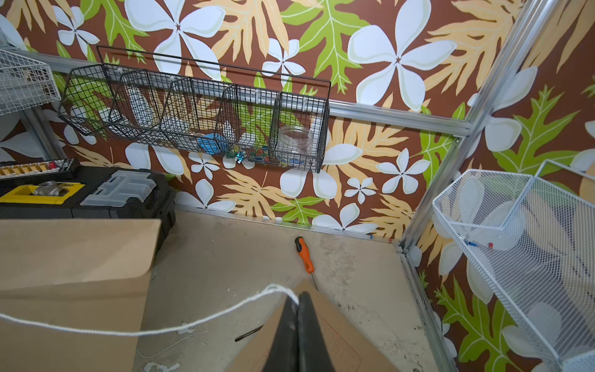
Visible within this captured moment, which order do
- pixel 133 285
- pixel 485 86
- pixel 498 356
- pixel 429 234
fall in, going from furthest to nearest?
1. pixel 429 234
2. pixel 485 86
3. pixel 498 356
4. pixel 133 285

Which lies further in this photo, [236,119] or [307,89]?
[236,119]

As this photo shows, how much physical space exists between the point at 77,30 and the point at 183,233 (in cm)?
53.2

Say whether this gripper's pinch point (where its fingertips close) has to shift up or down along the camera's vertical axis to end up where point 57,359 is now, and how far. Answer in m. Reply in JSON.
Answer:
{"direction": "down", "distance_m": 0.085}

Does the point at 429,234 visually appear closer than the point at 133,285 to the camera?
No

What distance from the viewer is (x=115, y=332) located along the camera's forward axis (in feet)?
0.637

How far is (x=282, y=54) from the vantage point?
0.483 m

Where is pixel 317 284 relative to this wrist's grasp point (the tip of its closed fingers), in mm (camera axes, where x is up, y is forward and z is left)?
(-197, 465, -57)

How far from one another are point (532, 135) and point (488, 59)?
18.6 cm

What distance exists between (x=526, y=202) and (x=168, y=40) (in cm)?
80.2

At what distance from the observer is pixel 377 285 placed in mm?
581

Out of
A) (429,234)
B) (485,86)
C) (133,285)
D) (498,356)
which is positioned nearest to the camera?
(133,285)

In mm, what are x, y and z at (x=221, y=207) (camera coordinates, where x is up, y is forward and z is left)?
(-73, 753, 270)

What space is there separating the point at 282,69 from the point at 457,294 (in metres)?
0.669

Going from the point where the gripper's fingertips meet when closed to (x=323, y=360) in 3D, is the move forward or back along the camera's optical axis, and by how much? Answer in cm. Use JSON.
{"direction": "back", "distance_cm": 3.5}

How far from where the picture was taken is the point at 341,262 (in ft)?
2.052

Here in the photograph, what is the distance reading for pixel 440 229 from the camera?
609 mm

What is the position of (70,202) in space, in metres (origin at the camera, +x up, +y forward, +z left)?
(-0.033, 0.435, 0.471)

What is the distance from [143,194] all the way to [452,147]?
0.792 m

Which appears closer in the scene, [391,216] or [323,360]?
[323,360]

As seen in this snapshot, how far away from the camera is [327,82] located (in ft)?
1.669

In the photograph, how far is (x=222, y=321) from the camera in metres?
0.463

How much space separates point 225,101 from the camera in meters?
0.550

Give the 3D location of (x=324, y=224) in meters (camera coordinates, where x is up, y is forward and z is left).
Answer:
(-0.131, 0.752, -0.102)

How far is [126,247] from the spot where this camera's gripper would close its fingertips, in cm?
16.6

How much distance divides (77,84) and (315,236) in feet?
2.564

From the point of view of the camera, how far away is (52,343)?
16.9 cm
